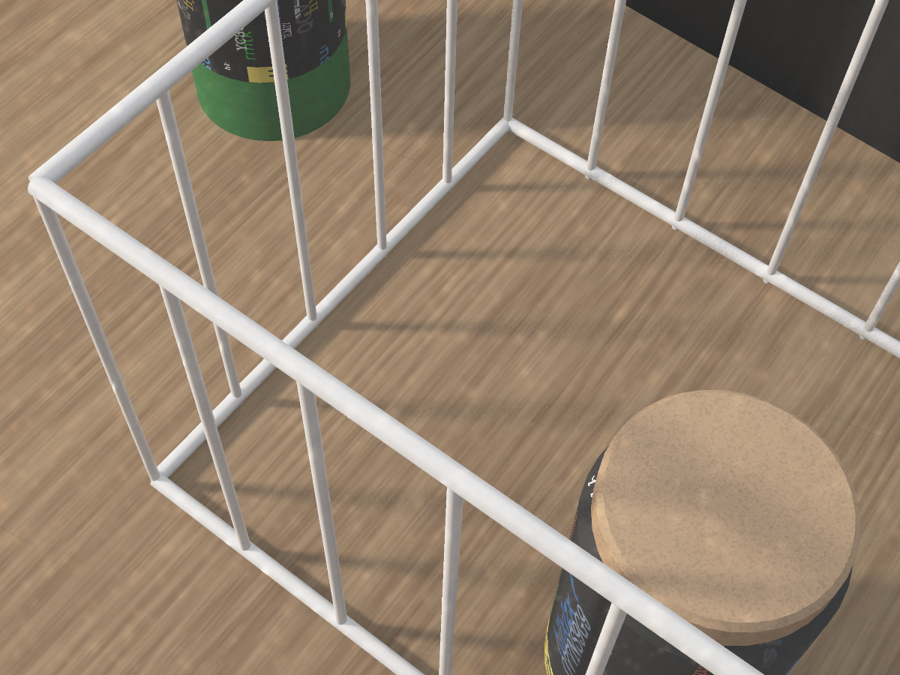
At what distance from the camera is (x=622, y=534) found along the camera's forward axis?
349 millimetres

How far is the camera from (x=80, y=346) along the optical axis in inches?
21.40

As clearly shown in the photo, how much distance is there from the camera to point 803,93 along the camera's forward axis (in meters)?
0.62

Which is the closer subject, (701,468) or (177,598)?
(701,468)

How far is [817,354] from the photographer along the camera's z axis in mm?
549

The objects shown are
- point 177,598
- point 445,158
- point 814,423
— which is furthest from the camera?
point 445,158

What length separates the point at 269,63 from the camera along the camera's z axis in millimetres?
562

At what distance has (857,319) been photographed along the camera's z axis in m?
0.55

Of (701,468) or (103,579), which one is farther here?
(103,579)

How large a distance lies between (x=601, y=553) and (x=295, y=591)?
16.3cm

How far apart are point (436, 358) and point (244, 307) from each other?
3.47 inches

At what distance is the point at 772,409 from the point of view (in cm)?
37.1

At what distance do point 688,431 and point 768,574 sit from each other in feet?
0.15

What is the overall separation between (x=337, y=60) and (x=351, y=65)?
4.3cm

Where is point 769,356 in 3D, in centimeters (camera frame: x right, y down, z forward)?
(13.8, 0.8, 54.8)

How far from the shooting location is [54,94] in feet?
2.03

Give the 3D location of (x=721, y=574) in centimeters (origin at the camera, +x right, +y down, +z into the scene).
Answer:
(7.4, 6.4, 34.3)

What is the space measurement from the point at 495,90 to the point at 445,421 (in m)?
0.19

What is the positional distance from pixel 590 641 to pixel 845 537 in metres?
0.09

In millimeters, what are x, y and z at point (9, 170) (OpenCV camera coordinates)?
(-206, -78, 594)

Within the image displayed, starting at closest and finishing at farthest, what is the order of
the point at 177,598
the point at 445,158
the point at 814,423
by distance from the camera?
the point at 177,598
the point at 814,423
the point at 445,158

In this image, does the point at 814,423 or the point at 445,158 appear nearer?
the point at 814,423

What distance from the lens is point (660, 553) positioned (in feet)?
1.14
